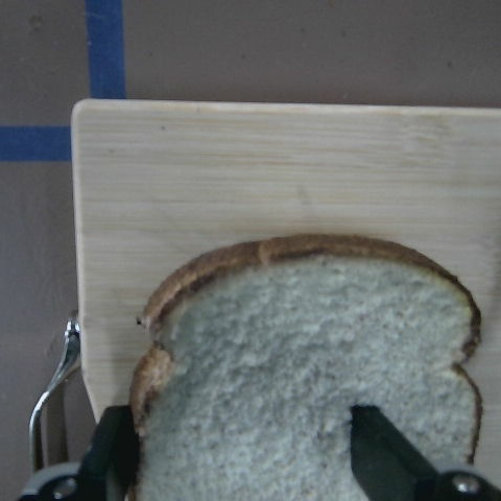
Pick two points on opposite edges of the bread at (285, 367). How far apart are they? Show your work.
Actual span ≈ 9.2 cm
Opposite edges: (137, 367), (460, 367)
Span in pixels = 460 - 137 = 323 px
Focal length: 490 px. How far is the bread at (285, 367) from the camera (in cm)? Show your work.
Distance = focal length * actual span / span in pixels = 490 * 9.2 / 323 = 14.0 cm
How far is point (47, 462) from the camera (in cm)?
16.7
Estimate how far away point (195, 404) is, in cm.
13.4
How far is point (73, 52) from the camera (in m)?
0.134
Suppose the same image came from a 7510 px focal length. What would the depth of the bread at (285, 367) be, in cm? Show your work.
Distance = focal length * actual span / span in pixels = 7510 * 9.2 / 323 = 213.9 cm
